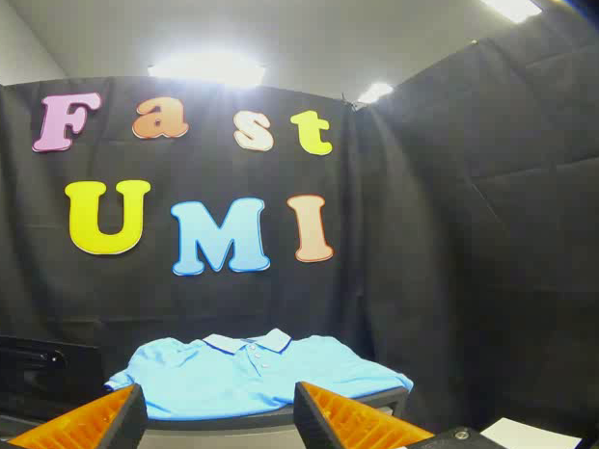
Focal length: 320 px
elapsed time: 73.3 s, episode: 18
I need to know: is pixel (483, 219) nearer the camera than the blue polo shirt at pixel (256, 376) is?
no
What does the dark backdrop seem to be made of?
It seems to be made of black fabric.
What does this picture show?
It shows a gripper's view of a light blue shirt lying flat before a black backdrop decorated with colourful letters.
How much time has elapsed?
The elapsed time is 73.3 seconds.
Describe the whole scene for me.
A light blue collared shirt is laid out on a surface in front of black cloth hangings, with colourful letters spelling "Fast UMI" on the cloth behind it. Two orange gripper fingers with dark edges reach in from the bottom of the view. Bright lights shine on the ceiling above.
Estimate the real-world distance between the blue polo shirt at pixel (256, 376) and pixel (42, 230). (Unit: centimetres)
98.6
